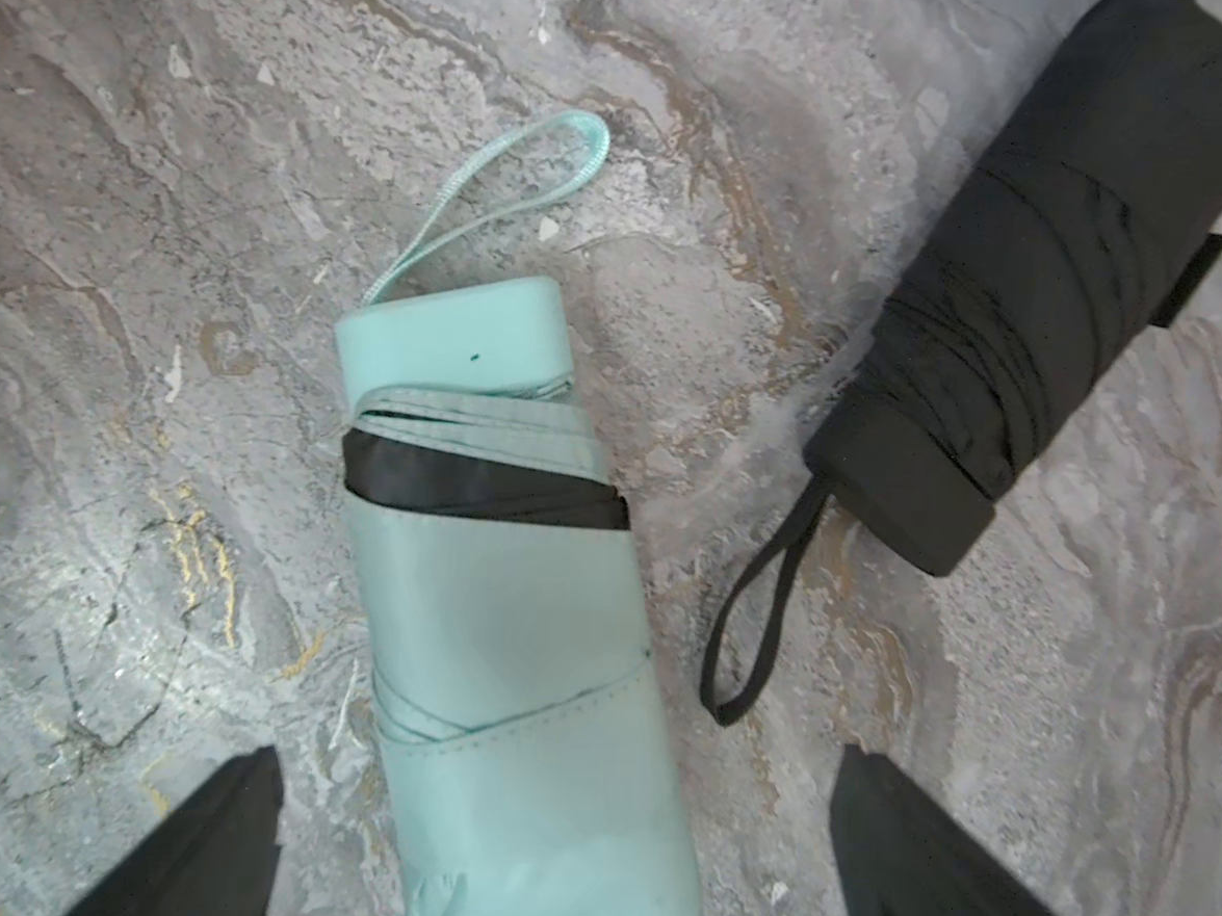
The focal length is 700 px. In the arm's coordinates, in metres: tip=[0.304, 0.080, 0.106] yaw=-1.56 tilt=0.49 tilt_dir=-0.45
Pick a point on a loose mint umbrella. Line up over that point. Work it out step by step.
Loose mint umbrella: pixel (522, 695)
Where the gripper would land: (504, 629)
Offset right in the picture ≈ 0.004 m
Offset up in the picture ≈ -0.014 m
Picture right, in the arm's axes = (cos(yaw), sin(yaw)) = (cos(-1.56), sin(-1.56)) = (0.011, -1.000)
Picture up, in the arm's axes = (-sin(yaw), cos(yaw)) = (1.000, 0.011)
Move = offset right · picture right + offset up · picture up = 0.004 · (0.011, -1.000) + (-0.014) · (1.000, 0.011) = (-0.014, -0.004) m
Target = tip + move = (0.304, 0.080) + (-0.014, -0.004) = (0.290, 0.076) m
Length of the move = √((-0.014)² + (-0.004)²) = 0.015 m
Lined up before the move (within 0.02 m)? 0.015 < 0.02, so yes
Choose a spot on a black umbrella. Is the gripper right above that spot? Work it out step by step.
Black umbrella: pixel (1051, 298)
Where the gripper would land: (504, 629)
Offset right in the picture ≈ 0.146 m
Offset up in the picture ≈ 0.072 m
Picture right, in the arm's axes = (cos(yaw), sin(yaw)) = (cos(-1.56), sin(-1.56)) = (0.011, -1.000)
Picture up, in the arm's axes = (-sin(yaw), cos(yaw)) = (1.000, 0.011)
Move = offset right · picture right + offset up · picture up = 0.146 · (0.011, -1.000) + 0.072 · (1.000, 0.011) = (0.074, -0.145) m
Target = tip + move = (0.304, 0.080) + (0.074, -0.145) = (0.378, -0.065) m
Length of the move = √(0.074² + (-0.145)²) = 0.163 m
Lined up (within 0.02 m)? 0.163 ≥ 0.02, so no
